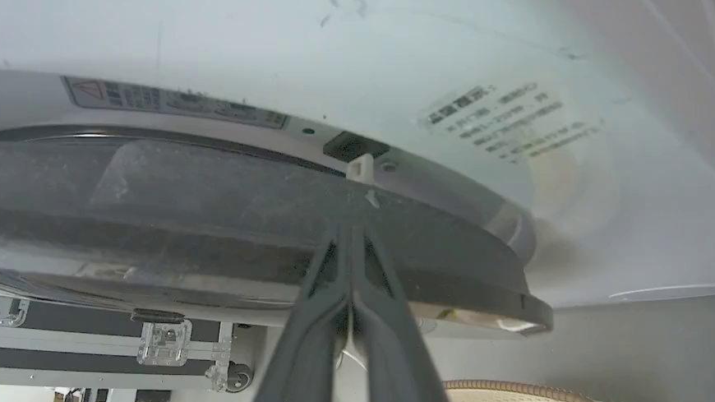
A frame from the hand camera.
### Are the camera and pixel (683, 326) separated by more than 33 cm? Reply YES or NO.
YES

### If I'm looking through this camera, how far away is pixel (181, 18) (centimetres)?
Its depth is about 8.2 cm.

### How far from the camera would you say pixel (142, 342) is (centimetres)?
It's roughly 96.1 cm from the lens.

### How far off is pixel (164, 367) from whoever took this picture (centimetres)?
About 100.4 cm.

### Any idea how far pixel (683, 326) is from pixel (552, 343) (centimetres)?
Somewhere around 15.1 cm.

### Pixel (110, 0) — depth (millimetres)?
Roughly 78 mm from the viewpoint.

